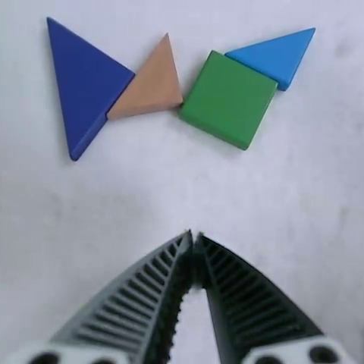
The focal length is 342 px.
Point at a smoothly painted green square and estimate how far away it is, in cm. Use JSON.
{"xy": [229, 98], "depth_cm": 16.6}
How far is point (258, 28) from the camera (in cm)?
17.7
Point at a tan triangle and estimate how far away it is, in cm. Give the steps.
Pixel: (151, 83)
Edge pixels: (135, 75), (178, 105)
Size in the image = sqrt((178 - 135)**2 + (105 - 75)**2) = 52 px
Real size ~ 2.5 cm
Distance from the camera = focal length * real size / size in the image = 342 * 2.5 / 52 = 16.4 cm
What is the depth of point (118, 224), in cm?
15.9
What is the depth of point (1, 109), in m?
0.16
